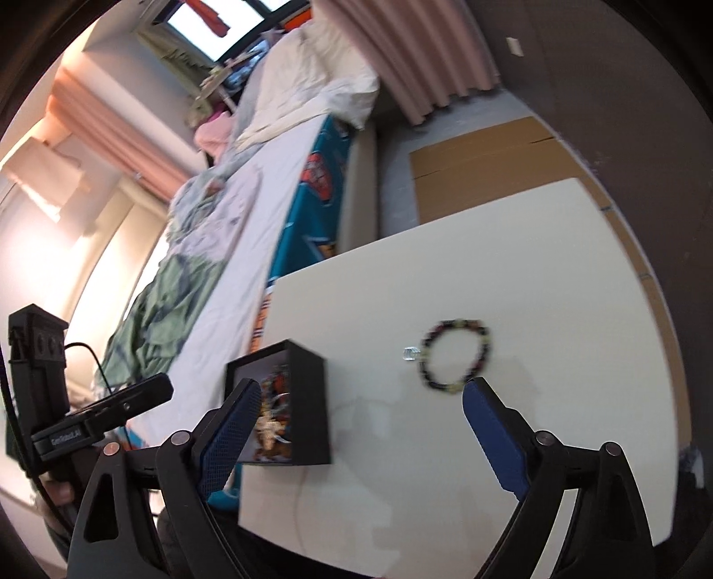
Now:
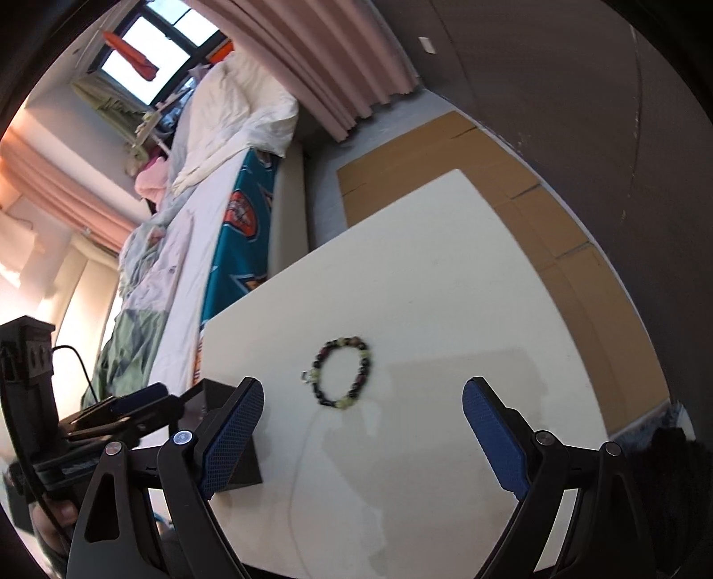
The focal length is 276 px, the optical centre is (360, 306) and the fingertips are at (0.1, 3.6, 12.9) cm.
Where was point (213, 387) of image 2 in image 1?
[294, 349]
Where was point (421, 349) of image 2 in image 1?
[542, 344]
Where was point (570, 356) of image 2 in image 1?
[662, 373]
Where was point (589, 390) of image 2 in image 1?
[670, 405]
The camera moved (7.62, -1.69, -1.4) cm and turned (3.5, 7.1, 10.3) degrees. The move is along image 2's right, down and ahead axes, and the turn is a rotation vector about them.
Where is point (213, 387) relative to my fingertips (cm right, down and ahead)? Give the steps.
In image 1: (294, 349)
Lens distortion: too large to triangulate
Estimated depth ≈ 25.6 cm
Right of the camera ≈ -15.8 cm
Down from the camera ≈ 8.7 cm
From the fingertips = (right, down, depth) - fingertips = (-15.8, 8.7, 25.6) - (0.1, 3.6, 12.9) = (-15.9, 5.1, 12.7) cm
Is that point where the fingertips would close? no
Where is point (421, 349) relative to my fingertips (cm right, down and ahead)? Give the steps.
In image 1: (542, 344)
Lens distortion: too large to triangulate
Estimated depth ≈ 20.9 cm
Right of the camera ≈ 4.8 cm
Down from the camera ≈ 3.4 cm
From the fingertips = (right, down, depth) - fingertips = (4.8, 3.4, 20.9) - (0.1, 3.6, 12.9) = (4.7, -0.2, 8.0) cm
Is that point where the fingertips would close? no
